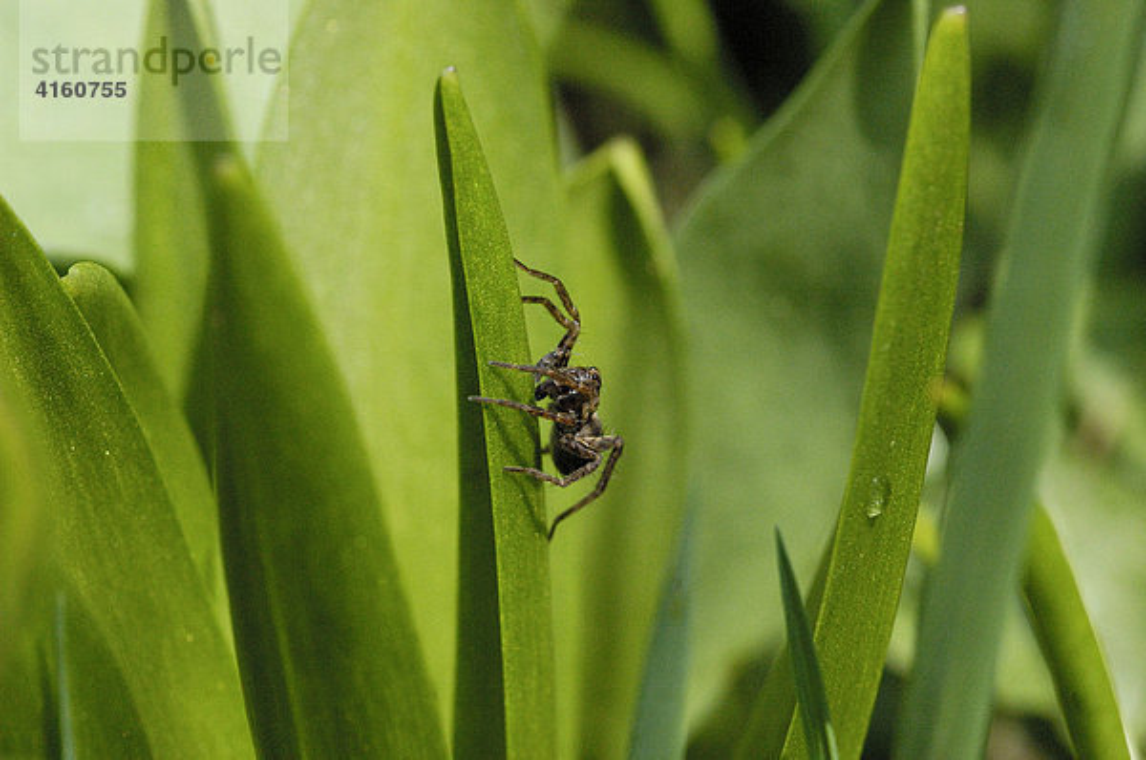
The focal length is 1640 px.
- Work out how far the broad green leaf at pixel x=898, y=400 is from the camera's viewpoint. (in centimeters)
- Close to 9.3 centimeters.
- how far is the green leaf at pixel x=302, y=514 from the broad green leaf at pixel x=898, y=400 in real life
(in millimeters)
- About 35 millimeters apart.
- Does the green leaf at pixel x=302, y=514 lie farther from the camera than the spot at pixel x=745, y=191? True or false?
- false
